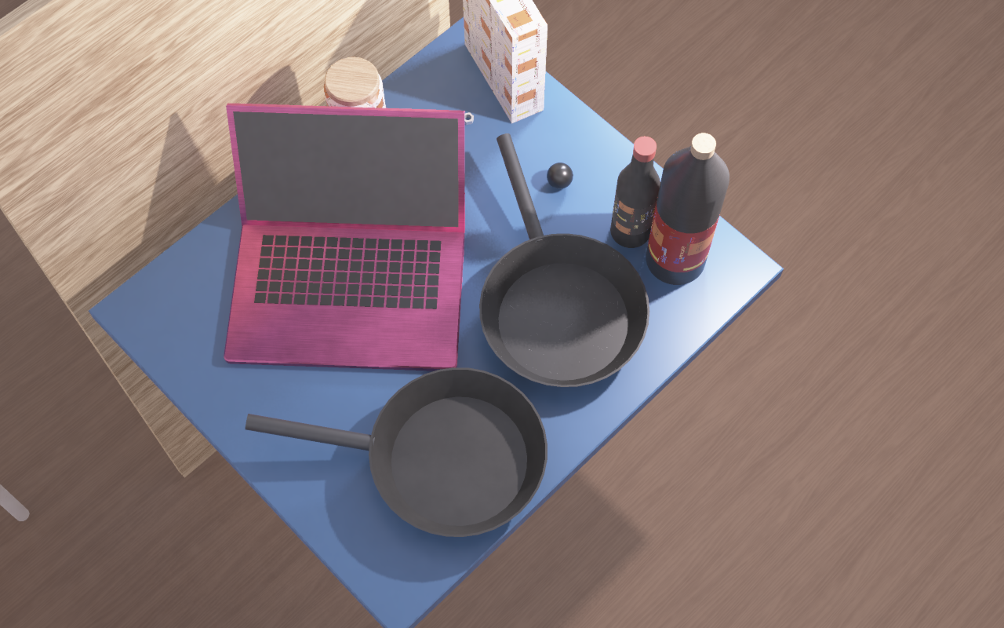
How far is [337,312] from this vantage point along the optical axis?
1923 millimetres

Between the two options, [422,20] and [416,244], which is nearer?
[416,244]

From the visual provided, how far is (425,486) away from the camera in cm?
181.9

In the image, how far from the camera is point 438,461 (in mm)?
1835

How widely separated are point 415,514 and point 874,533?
1268mm

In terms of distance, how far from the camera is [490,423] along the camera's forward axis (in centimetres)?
185.8

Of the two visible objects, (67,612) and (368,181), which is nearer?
(368,181)

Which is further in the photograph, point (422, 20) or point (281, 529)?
point (281, 529)

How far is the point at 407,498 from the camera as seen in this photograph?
1812 mm

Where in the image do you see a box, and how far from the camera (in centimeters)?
[509, 52], 192.3 centimeters

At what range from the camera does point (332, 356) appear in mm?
1893

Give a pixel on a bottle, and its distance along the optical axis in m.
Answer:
[636,196], 1.851 m

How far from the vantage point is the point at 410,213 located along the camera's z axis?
196.1 centimetres

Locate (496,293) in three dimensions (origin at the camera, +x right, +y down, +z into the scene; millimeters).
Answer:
(-8, -30, 1926)

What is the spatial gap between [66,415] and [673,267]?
4.910 feet

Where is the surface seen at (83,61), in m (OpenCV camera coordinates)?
(-0.524, -0.316, 1.679)

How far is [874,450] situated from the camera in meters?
2.777

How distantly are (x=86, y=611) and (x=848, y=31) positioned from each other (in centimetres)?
216.5

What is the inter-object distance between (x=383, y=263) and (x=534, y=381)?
29.7 cm
